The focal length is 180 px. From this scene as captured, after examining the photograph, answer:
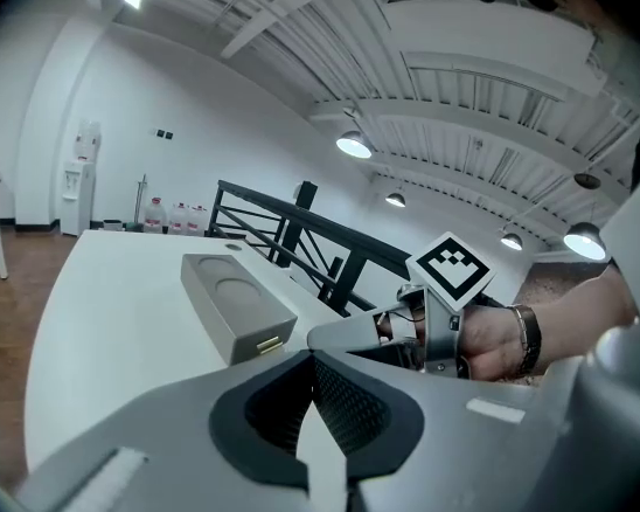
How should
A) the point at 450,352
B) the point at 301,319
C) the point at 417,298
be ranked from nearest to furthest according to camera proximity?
1. the point at 450,352
2. the point at 417,298
3. the point at 301,319

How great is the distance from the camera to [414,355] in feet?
0.483

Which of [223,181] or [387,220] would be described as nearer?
[223,181]

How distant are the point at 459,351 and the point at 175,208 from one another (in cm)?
282.7

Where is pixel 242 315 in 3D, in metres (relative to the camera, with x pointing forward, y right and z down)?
(0.224, -0.108, 0.082)

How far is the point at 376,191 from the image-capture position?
5590 mm

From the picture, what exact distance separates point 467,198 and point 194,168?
600.7cm

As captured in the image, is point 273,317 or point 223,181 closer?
point 273,317

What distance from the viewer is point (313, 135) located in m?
3.144

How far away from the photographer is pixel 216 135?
1.975 metres

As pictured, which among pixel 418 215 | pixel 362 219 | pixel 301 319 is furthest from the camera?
pixel 362 219

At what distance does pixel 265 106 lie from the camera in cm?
224.5

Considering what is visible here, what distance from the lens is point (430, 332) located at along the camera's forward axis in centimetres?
12.7

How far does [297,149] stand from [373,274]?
3.630 m

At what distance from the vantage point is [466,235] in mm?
4147

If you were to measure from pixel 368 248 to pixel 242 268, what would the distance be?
0.402m

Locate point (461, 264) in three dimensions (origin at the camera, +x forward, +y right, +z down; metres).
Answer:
(0.140, 0.132, 0.007)

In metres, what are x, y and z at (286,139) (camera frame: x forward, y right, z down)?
(2.793, -0.568, -2.065)

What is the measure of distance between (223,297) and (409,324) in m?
0.247

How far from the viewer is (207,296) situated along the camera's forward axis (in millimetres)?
230

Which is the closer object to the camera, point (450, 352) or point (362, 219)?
point (450, 352)

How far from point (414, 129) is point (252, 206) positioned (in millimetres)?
3045

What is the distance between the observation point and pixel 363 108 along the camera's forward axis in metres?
2.160
